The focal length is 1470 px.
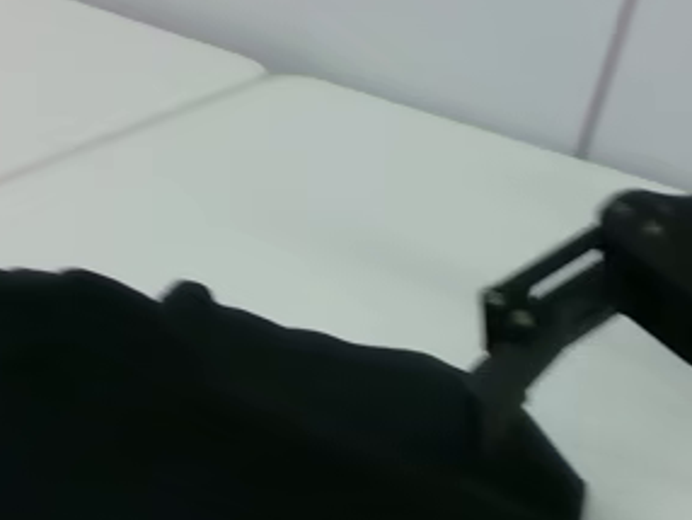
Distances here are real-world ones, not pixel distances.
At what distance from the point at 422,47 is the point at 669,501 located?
1.558 ft

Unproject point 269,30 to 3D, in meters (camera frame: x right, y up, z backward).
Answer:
(-0.050, 0.149, -0.966)

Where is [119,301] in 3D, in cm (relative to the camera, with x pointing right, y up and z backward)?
(-8.2, -1.5, -53.2)

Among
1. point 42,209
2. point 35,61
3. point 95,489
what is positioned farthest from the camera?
point 35,61

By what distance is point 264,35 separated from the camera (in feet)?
3.17

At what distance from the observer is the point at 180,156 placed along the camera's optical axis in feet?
2.46

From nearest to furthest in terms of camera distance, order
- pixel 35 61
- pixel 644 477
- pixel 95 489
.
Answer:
pixel 95 489
pixel 644 477
pixel 35 61

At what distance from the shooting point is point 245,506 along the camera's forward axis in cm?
44.4

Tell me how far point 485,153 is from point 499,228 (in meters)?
0.13

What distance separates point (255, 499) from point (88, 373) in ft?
0.26

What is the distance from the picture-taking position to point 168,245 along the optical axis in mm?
638

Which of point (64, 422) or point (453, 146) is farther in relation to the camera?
point (453, 146)

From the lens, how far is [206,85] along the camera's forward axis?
0.87 meters

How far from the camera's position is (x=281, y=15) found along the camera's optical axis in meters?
0.96

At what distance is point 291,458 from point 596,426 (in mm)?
149

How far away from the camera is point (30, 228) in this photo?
24.39 inches

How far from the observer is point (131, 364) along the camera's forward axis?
0.49 m

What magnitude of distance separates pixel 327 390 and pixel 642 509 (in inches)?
4.57

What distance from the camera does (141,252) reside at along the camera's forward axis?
0.62m

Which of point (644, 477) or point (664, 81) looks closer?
point (644, 477)

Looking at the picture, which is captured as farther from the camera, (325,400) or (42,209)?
(42,209)

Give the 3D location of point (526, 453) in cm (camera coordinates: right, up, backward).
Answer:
(6.1, -6.6, -50.1)

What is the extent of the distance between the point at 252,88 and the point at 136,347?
0.42 metres
